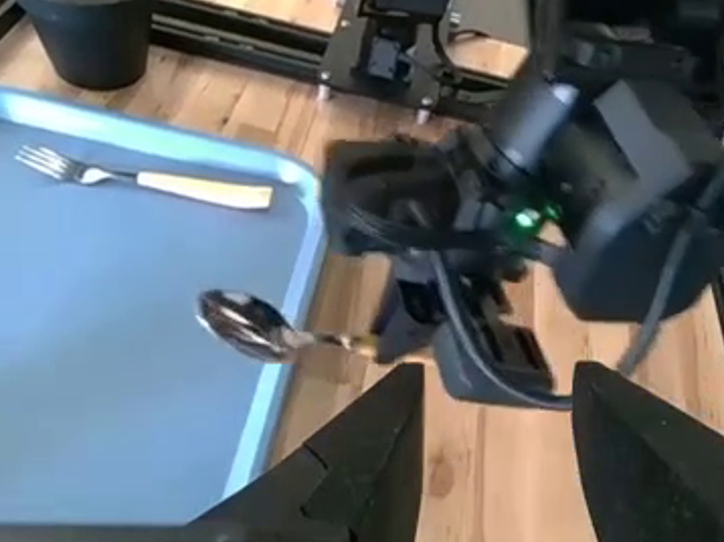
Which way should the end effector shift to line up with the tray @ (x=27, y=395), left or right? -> left
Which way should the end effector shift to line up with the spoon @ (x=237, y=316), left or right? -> left
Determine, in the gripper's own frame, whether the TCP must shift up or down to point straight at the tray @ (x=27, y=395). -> down
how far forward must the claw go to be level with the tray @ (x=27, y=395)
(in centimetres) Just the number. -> 27.3
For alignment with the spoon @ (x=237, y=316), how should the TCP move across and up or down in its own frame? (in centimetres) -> 12.2 to the left, 8.1 down
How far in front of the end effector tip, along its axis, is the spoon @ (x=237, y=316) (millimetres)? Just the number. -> 222
